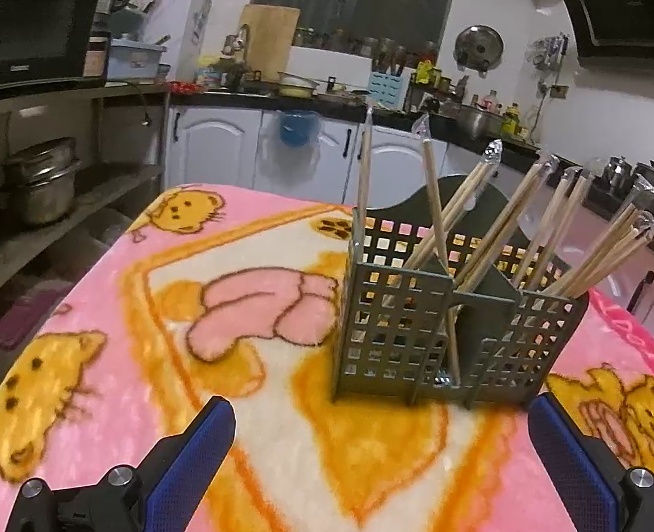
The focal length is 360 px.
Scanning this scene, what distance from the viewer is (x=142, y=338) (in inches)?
10.88

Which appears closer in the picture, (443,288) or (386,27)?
(443,288)

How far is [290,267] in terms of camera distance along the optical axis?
0.43m

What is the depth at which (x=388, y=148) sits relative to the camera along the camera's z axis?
1.51 m

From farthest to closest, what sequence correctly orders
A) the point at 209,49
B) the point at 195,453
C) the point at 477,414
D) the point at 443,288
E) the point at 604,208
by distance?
1. the point at 209,49
2. the point at 604,208
3. the point at 477,414
4. the point at 443,288
5. the point at 195,453

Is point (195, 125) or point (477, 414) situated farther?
point (195, 125)

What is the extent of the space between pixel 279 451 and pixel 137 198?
5.088ft

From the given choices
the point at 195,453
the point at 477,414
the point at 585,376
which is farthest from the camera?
the point at 585,376

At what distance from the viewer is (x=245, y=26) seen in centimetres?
147.3

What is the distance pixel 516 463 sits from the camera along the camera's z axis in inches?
8.05

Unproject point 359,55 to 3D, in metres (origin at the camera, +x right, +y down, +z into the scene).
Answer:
(0.147, -1.217, 1.830)

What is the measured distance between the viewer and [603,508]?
0.04 metres

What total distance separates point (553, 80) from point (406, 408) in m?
2.01

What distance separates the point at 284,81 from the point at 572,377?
6.107 feet

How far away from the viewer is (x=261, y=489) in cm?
17.7

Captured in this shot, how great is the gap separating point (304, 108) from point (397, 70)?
2.592 ft

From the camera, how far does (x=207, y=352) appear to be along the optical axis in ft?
0.91

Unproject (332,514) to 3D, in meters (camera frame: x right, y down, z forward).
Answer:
(-0.001, 0.137, 0.167)

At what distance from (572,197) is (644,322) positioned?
454 mm

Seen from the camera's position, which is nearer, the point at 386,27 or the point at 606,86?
the point at 606,86

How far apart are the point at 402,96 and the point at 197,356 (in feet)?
6.49

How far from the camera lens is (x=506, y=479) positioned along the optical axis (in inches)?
7.56

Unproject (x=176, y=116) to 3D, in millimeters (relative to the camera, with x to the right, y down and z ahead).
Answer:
(-672, -658, 1395)
